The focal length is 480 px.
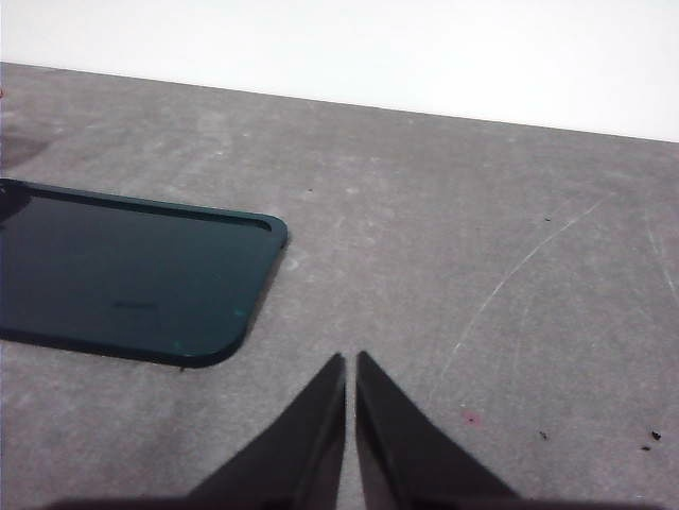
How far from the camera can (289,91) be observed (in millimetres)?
685

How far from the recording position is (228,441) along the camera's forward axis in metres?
0.231

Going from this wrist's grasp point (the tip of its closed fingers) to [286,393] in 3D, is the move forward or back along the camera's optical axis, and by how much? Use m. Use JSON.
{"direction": "forward", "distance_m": 0.135}

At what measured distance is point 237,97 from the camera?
0.674 m

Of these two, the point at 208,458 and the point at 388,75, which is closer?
the point at 208,458

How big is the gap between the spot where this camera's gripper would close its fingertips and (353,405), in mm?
140

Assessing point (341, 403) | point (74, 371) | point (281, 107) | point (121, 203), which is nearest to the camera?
point (341, 403)

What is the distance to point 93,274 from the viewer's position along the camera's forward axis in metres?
0.322

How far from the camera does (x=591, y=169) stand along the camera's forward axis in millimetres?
562

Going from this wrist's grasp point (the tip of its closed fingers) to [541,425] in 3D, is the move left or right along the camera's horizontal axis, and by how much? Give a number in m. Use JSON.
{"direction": "right", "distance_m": 0.101}

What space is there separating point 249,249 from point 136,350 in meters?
0.119

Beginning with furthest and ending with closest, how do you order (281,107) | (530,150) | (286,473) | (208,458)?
(281,107) > (530,150) > (208,458) > (286,473)

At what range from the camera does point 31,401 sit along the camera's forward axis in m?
0.240

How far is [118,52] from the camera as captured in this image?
68.6 centimetres

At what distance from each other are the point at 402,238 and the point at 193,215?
0.174 meters

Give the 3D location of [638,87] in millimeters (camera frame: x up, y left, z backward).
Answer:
(216, -378, -626)

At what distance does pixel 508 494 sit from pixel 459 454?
0.034 feet

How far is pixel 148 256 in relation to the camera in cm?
34.4

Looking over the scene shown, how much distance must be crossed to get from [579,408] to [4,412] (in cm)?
29.8

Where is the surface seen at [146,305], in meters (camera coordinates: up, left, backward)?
(-0.032, 0.126, -0.301)

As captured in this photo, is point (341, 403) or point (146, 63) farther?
point (146, 63)

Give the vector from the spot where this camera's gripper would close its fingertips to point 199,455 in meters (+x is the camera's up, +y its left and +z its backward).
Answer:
(-0.064, 0.070, -0.100)

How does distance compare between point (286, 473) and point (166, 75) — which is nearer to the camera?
point (286, 473)

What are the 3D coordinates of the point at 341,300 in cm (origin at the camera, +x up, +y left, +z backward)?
(-3.2, 0.5, -32.6)

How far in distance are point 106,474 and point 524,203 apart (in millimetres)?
411

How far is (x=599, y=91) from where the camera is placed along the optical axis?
63.4 centimetres

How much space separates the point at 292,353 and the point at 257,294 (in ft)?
0.179
